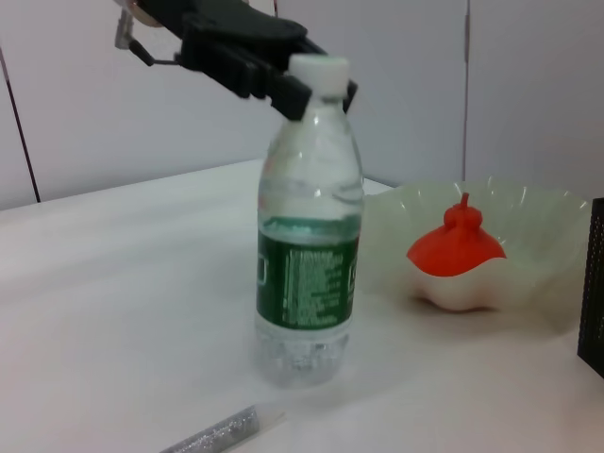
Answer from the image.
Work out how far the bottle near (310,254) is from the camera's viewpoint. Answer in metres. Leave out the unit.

0.325

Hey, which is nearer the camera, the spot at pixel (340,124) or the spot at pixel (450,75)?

spot at pixel (340,124)

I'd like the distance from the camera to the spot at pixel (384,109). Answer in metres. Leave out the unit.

0.747

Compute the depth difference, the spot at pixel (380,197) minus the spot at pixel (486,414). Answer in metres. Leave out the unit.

0.214

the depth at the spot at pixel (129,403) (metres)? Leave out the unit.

0.371

